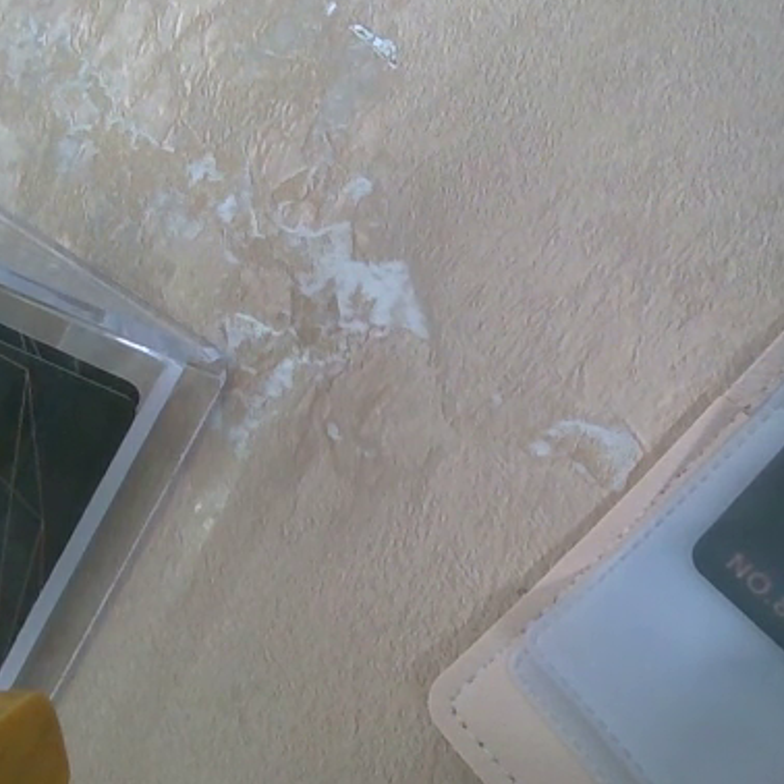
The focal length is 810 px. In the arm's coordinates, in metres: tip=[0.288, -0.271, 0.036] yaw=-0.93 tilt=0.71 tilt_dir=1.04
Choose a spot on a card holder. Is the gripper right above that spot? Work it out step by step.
Card holder: at (662, 749)
Spot straight below the gripper: (502, 693)
Error right in the image ≈ 0.022 m
Error up in the image ≈ -0.006 m
Image right, in the arm's axes = (cos(yaw), sin(yaw)) = (cos(-0.93), sin(-0.93)) = (0.598, -0.802)
Image up, in the arm's axes = (-sin(yaw), cos(yaw)) = (0.802, 0.598)
Move = error right × image right + error up × image up = 0.022 × (0.598, -0.802) + (-0.006) × (0.802, 0.598) = (0.008, -0.021) m
New position = tip + move = (0.288, -0.271) + (0.008, -0.021) = (0.296, -0.292) m
Length of the move = √(0.008² + (-0.021)²) = 0.022 m
Lined up (within 0.02 m)? 0.022 ≥ 0.02, so no
